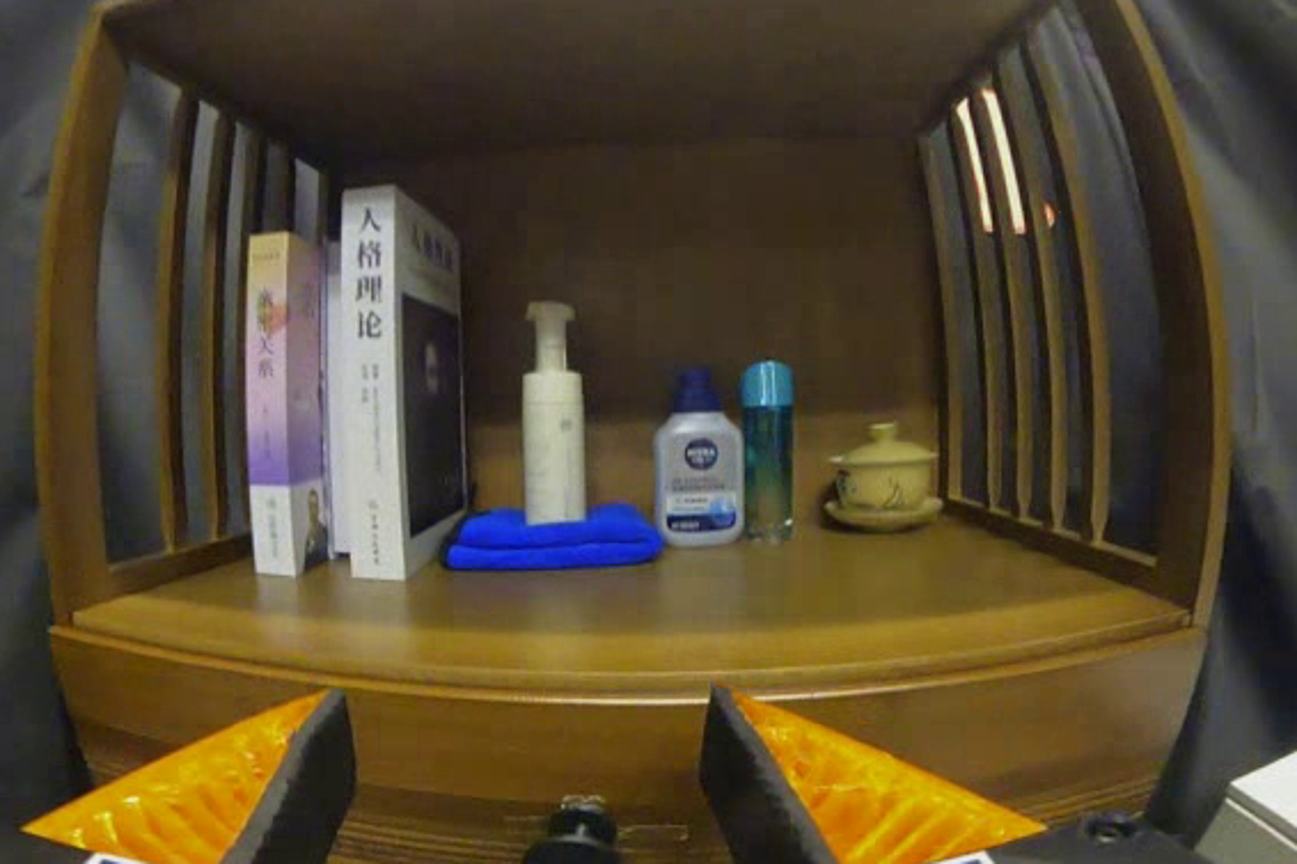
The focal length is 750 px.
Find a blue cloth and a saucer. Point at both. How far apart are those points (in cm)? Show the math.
Blue cloth: pixel (500, 544), depth ≈ 45.9 cm
Saucer: pixel (929, 509), depth ≈ 49.6 cm
Offset across the image ≈ 31.0 cm
Depth offset = 49.6 - 45.9 = 3.7 cm
Total distance = sqrt(offset across the image^2 + depth offset^2) = sqrt(31.0^2 + 3.7^2) = 31.2 cm
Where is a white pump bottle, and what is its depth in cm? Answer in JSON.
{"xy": [553, 429], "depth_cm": 52.3}
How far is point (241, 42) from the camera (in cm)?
39.7
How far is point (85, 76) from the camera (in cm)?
32.5
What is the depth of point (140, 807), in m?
0.089
